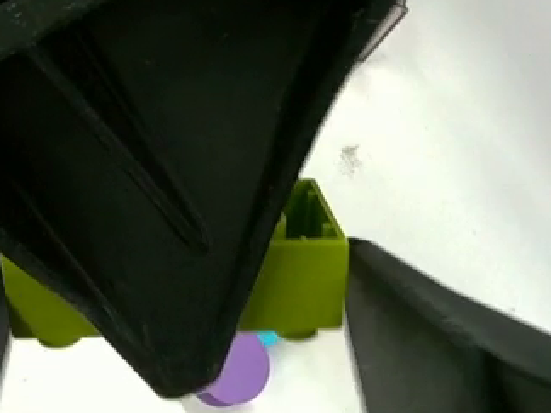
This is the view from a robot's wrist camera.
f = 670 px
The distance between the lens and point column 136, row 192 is 10 centimeters.
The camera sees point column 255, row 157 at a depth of 10 centimeters.
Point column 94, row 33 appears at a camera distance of 9 centimeters.
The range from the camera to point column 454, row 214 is 47 centimeters.
